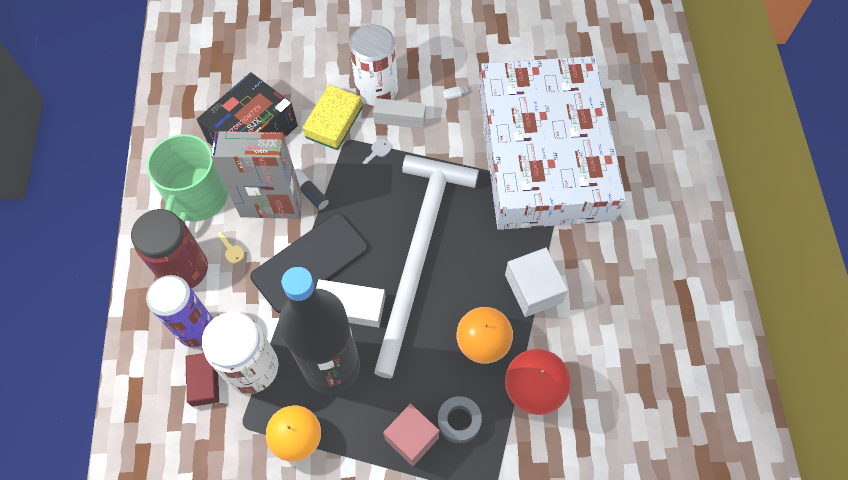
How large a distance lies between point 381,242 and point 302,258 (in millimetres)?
114

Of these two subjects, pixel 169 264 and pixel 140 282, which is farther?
pixel 140 282

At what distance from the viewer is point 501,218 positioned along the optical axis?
1.104 metres

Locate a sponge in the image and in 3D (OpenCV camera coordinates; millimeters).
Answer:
(332, 117), at (-138, -185, 1187)

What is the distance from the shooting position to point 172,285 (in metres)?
0.961

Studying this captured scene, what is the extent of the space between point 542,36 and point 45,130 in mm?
1662

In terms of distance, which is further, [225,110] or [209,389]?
[225,110]

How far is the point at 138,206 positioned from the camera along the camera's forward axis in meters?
1.160

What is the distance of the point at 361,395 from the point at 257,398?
13.7cm

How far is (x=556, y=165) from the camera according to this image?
1.108 m

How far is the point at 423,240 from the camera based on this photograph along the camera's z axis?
3.621 feet

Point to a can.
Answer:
[178,309]

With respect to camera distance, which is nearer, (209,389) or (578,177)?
(209,389)

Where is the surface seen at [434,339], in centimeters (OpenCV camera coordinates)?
(1.4, 13.5, 106.7)

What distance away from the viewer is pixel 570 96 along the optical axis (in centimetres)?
115.8

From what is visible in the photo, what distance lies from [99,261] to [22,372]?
33.9 cm

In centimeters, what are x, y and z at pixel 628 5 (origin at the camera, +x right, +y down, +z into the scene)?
(34.2, -39.2, 131.4)

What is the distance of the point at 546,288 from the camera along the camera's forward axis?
3.429 feet

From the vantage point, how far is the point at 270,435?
0.961 m
